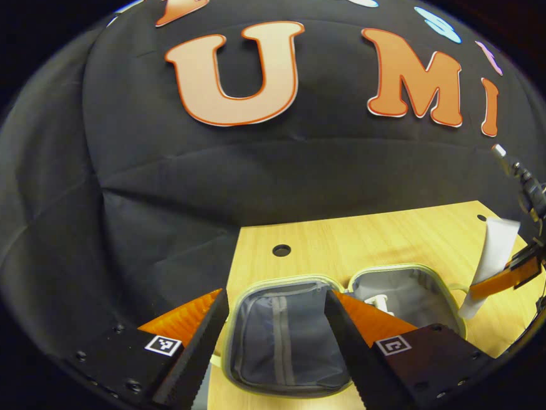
### In the actual world, pixel (311, 279) is how far from pixel (417, 272)? Reply in plain English.
The direct distance between pixel (311, 279) and pixel (417, 272) works out to 26.8 cm.

### Where in the image do you see a wooden table, and how far from the camera (in cm)?
(365, 241), 59.1 cm

### At which pixel can you see the open suitcase, and how far away, in cm?
(286, 351), 27.7 cm

### Give me the range from the camera to pixel (108, 245). Reply in plain English.
Pixel (108, 245) has a depth from the camera of 48.6 cm.

